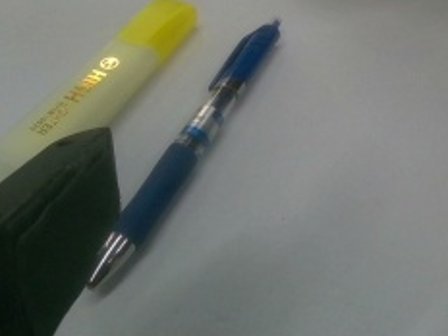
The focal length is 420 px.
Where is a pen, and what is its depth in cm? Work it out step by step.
Position in the image: (149, 201)
Opposite edges: (170, 145), (195, 162)
Apparent span = sqrt((195 - 170)**2 + (162 - 145)**2) = 30 px
Real span ~ 1.1 cm
Distance = focal length * real span / apparent span = 420 * 1.1 / 30 = 15.4 cm
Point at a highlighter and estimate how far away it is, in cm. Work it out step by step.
Position in the image: (80, 109)
Opposite edges: (70, 78), (109, 121)
Apparent span = sqrt((109 - 70)**2 + (121 - 78)**2) = 58 px
Real span ~ 2.3 cm
Distance = focal length * real span / apparent span = 420 * 2.3 / 58 = 16.7 cm
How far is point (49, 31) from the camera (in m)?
0.207
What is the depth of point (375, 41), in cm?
22.4
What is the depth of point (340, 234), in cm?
14.7
